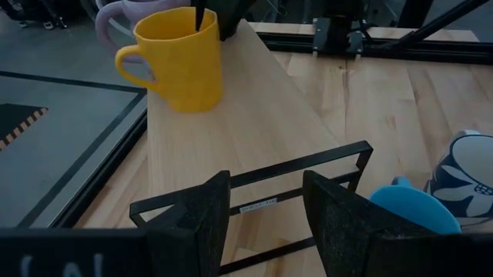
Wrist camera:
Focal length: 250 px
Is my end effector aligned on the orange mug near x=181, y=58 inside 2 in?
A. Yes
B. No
B
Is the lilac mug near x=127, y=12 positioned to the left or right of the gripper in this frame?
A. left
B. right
A
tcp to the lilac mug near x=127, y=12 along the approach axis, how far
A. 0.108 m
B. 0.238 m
B
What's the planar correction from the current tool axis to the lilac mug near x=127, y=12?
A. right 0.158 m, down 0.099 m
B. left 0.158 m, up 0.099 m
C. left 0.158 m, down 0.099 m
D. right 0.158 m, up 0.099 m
B
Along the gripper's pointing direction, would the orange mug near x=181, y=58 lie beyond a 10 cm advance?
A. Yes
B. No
A
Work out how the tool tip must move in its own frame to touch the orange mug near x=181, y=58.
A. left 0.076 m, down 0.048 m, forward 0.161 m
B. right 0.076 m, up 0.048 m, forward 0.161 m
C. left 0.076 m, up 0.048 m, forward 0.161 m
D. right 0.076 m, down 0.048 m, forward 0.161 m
C
